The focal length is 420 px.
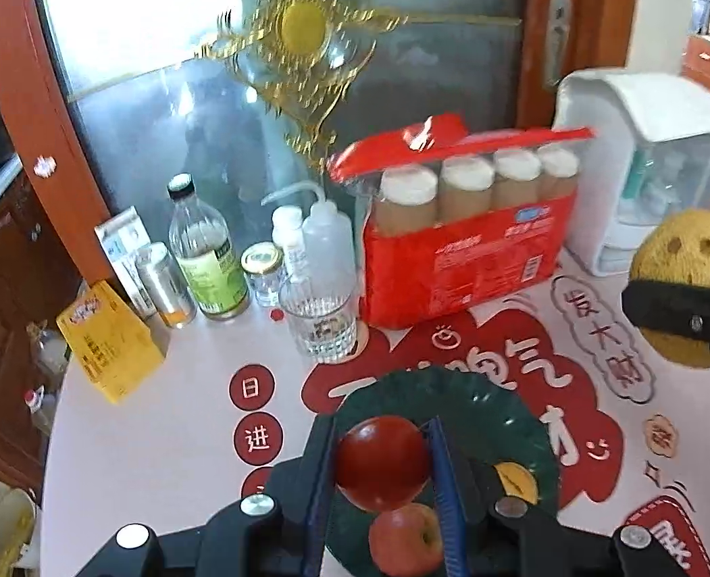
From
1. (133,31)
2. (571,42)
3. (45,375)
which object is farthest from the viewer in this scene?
(45,375)

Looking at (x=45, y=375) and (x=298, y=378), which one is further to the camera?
(x=45, y=375)

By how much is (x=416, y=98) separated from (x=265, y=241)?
28.5 centimetres

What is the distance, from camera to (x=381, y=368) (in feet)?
1.544

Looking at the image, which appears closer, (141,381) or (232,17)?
(232,17)

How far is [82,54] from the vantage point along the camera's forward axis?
1.184 ft

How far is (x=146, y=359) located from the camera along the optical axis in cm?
47.6

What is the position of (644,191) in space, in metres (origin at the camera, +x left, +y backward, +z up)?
(-0.393, -0.459, 0.143)

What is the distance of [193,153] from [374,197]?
272mm

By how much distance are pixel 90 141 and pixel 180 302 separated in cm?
25.4

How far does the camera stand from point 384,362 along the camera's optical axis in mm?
477

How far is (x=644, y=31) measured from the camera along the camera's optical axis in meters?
0.435

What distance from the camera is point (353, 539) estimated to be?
12.59 inches

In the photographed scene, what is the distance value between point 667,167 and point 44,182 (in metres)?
0.828

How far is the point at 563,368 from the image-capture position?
0.445 meters

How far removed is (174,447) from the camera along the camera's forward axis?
1.350 ft

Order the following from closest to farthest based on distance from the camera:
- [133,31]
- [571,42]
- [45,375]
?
[133,31], [571,42], [45,375]

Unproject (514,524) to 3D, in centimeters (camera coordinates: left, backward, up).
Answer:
(-2.9, -6.4, -4.3)

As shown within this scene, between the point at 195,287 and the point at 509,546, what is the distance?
1.602 ft

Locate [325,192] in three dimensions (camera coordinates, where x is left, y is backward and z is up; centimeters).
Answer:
(4.0, -55.5, 13.0)

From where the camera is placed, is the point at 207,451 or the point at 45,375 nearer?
the point at 207,451

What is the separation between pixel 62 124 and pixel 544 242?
0.620 metres

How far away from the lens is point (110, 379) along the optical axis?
1.438ft
